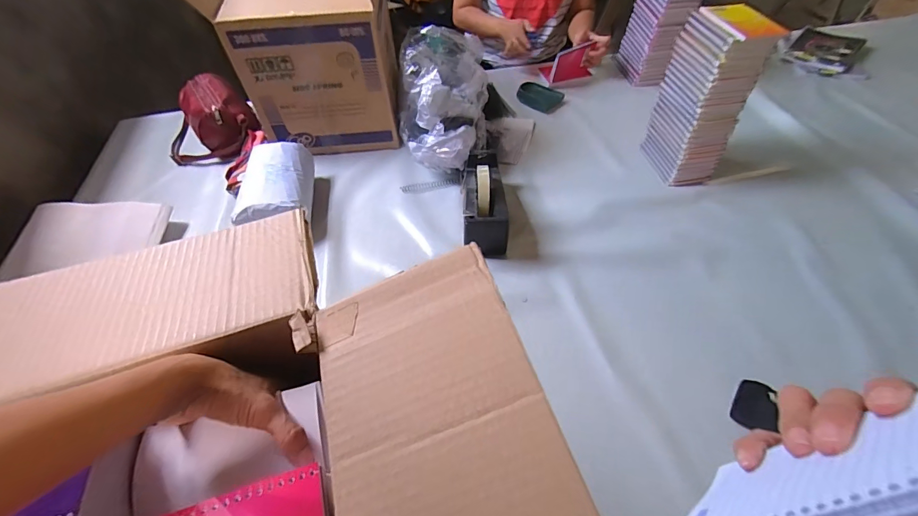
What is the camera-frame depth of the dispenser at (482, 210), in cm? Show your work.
Edge pixels: (484, 150), (487, 258)
Physical span parallel to the image plane: about 20.0 cm
Apparent span = sqrt((487 - 484)^2 + (258 - 150)^2) = 108 px
Focal length: about 390 px
Distance from the camera = focal length * physical span / apparent span = 390 * 20.0 / 108 = 72.2 cm
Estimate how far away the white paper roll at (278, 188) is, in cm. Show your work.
Edge pixels: (236, 197), (313, 197)
Physical span parallel to the image plane: about 15.0 cm
Apparent span = 313 - 236 = 77 px
Distance from the camera = focal length * physical span / apparent span = 390 * 15.0 / 77 = 76.0 cm
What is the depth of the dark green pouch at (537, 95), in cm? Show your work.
Edge pixels: (518, 88), (561, 105)
Physical span parallel to the image plane: about 12.0 cm
Apparent span = sqrt((561 - 518)^2 + (105 - 88)^2) = 46 px
Distance from the camera = focal length * physical span / apparent span = 390 * 12.0 / 46 = 101.7 cm
